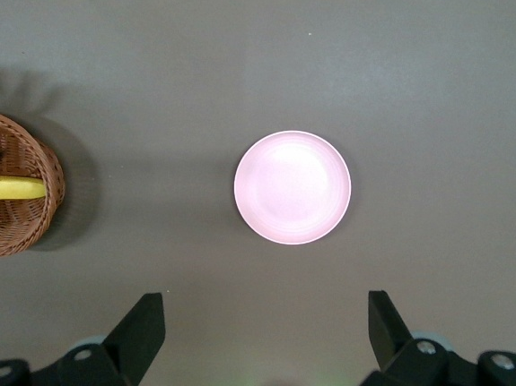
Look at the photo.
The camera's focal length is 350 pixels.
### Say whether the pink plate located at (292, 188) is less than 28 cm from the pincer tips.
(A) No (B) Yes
(A)

